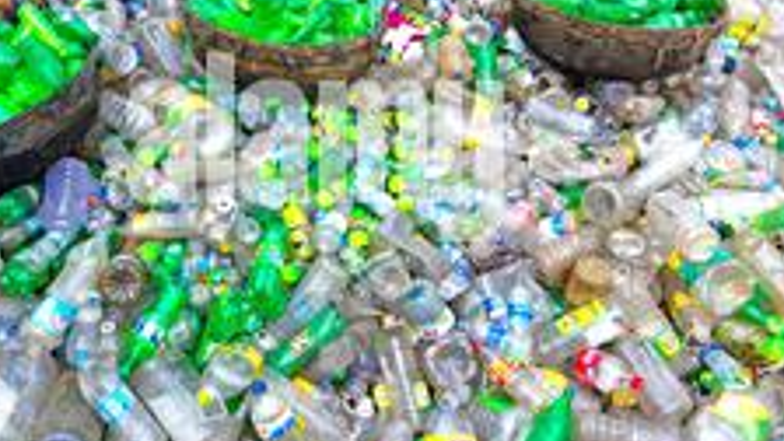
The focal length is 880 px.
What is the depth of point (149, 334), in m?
2.949
